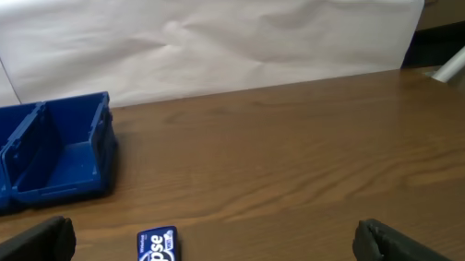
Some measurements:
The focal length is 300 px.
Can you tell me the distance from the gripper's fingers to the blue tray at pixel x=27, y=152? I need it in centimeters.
36.1

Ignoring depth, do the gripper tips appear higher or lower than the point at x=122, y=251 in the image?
higher

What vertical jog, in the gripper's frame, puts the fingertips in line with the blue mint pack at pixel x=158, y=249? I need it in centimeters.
15.6 down

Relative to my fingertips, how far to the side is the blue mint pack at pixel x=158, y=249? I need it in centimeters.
5.6 to the left

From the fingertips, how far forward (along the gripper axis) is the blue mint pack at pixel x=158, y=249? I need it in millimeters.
115

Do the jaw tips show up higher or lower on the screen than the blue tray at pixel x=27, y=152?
lower

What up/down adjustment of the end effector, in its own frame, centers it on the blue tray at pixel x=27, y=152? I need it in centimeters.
13.1 down

